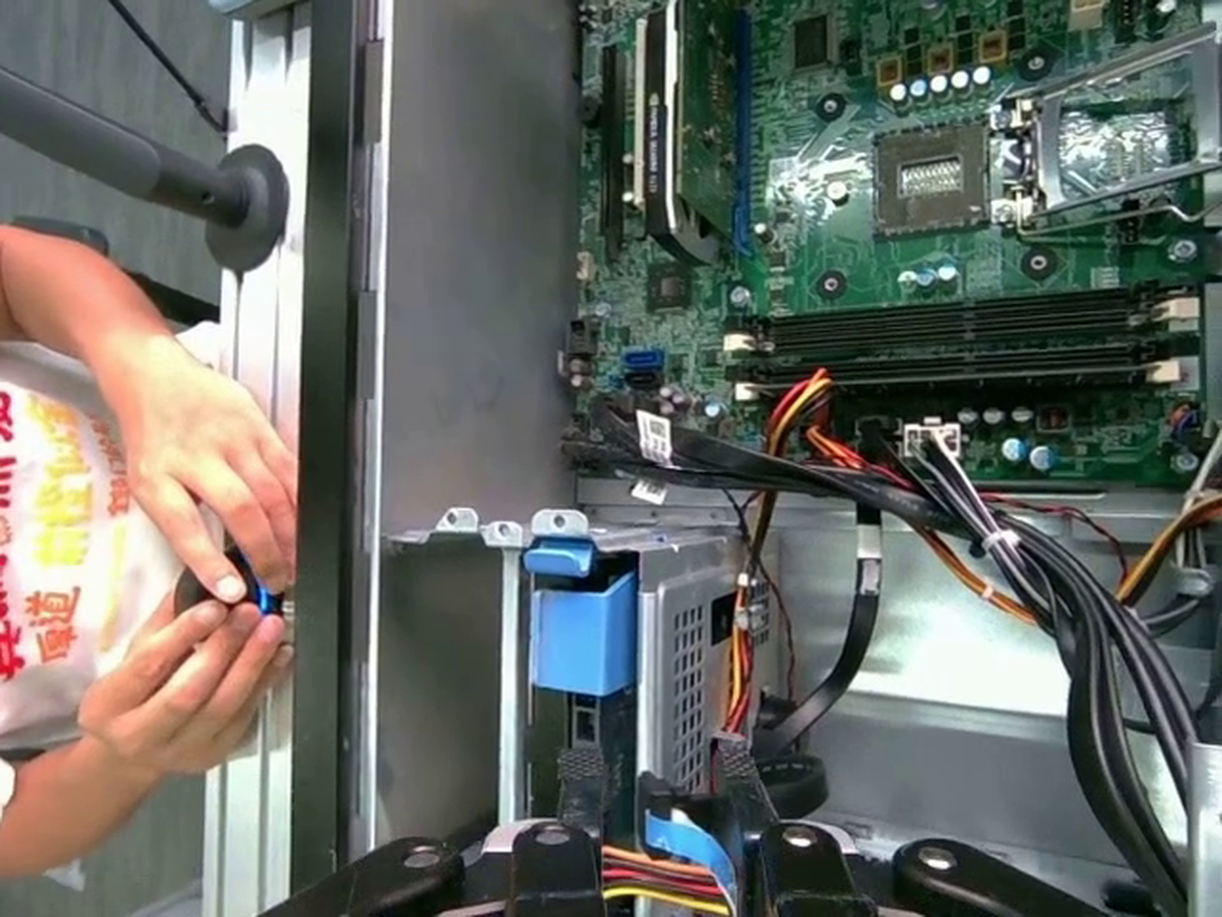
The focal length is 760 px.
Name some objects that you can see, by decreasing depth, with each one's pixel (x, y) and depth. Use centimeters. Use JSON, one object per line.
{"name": "black RAM slot", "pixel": [613, 69], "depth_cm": 35.0}
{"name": "green expansion card", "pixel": [986, 220], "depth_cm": 28.1}
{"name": "black RAM slot", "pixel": [991, 329], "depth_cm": 27.7}
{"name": "black RAM slot", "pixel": [1041, 310], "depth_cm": 27.1}
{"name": "black RAM slot", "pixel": [1121, 362], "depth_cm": 25.8}
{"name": "black cable bundle", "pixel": [1096, 635], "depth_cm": 19.7}

